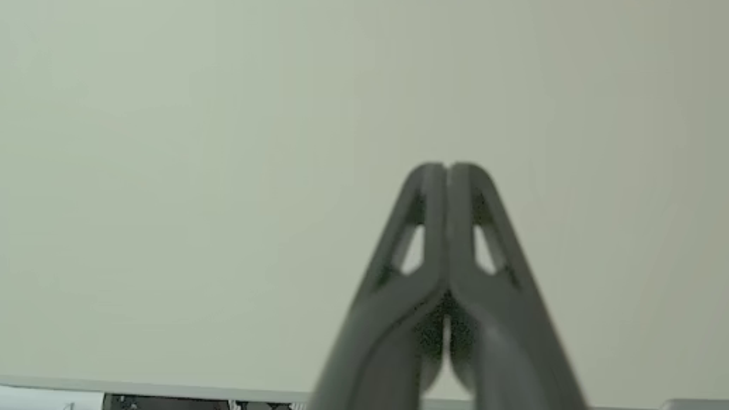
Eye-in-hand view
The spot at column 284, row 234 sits 88.9 centimetres from the camera.
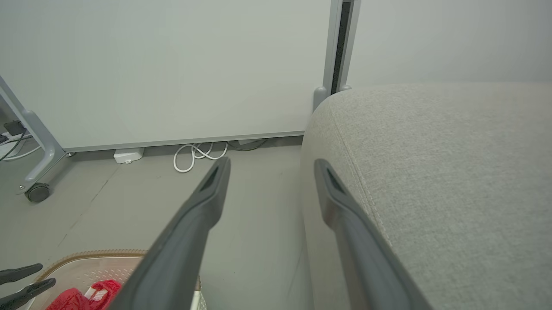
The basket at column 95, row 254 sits 35.0 centimetres from the camera.
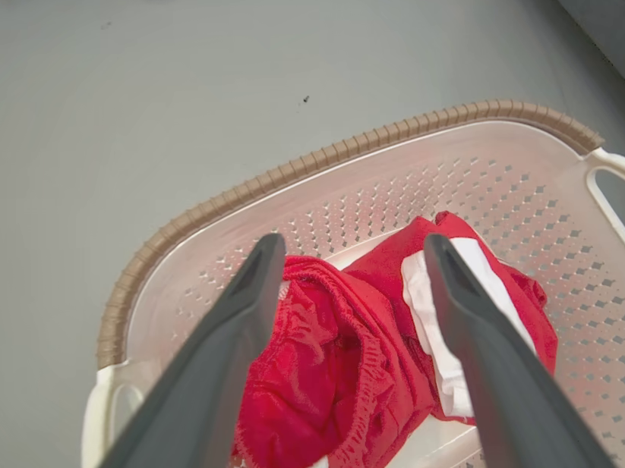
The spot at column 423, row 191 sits 26.5 centimetres from the camera.
